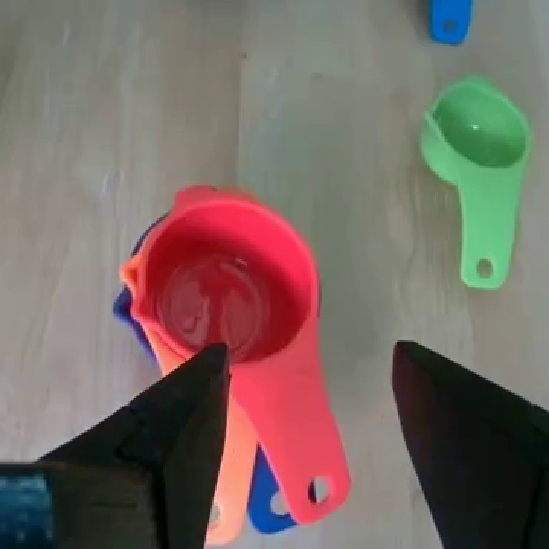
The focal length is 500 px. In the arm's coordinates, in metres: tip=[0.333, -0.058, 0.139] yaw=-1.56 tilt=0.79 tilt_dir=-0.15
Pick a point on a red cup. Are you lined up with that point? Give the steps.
Red cup: pixel (223, 275)
Spot straight below the gripper: (256, 413)
Gap right in the image ≈ -0.012 m
Gap up in the image ≈ 0.063 m
Image right, in the arm's axes = (cos(yaw), sin(yaw)) = (cos(-1.56), sin(-1.56)) = (0.011, -1.000)
Image up, in the arm's axes = (-sin(yaw), cos(yaw)) = (1.000, 0.011)
Move = gap right × image right + gap up × image up = -0.012 × (0.011, -1.000) + 0.063 × (1.000, 0.011) = (0.063, 0.013) m
Goal = tip + move = (0.333, -0.058) + (0.063, 0.013) = (0.396, -0.045) m
Length of the move = √(0.063² + 0.013²) = 0.064 m
Lined up (within 0.02 m)? 0.064 ≥ 0.02, so no
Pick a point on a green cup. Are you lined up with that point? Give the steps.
Green cup: pixel (475, 144)
Spot straight below the gripper: (256, 413)
Gap right in the image ≈ 0.154 m
Gap up in the image ≈ 0.186 m
Image right, in the arm's axes = (cos(yaw), sin(yaw)) = (cos(-1.56), sin(-1.56)) = (0.011, -1.000)
Image up, in the arm's axes = (-sin(yaw), cos(yaw)) = (1.000, 0.011)
Move = gap right × image right + gap up × image up = 0.154 × (0.011, -1.000) + 0.186 × (1.000, 0.011) = (0.188, -0.152) m
Goal = tip + move = (0.333, -0.058) + (0.188, -0.152) = (0.521, -0.210) m
Length of the move = √(0.188² + (-0.152)²) = 0.242 m
Lined up (within 0.02 m)? 0.242 ≥ 0.02, so no
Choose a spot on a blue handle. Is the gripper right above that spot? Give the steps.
Blue handle: pixel (450, 35)
Spot straight below the gripper: (256, 413)
Gap right in the image ≈ 0.154 m
Gap up in the image ≈ 0.287 m
Image right, in the arm's axes = (cos(yaw), sin(yaw)) = (cos(-1.56), sin(-1.56)) = (0.011, -1.000)
Image up, in the arm's axes = (-sin(yaw), cos(yaw)) = (1.000, 0.011)
Move = gap right × image right + gap up × image up = 0.154 × (0.011, -1.000) + 0.287 × (1.000, 0.011) = (0.289, -0.151) m
Goal = tip + move = (0.333, -0.058) + (0.289, -0.151) = (0.622, -0.209) m
Length of the move = √(0.289² + (-0.151)²) = 0.326 m
Lined up (within 0.02 m)? 0.326 ≥ 0.02, so no
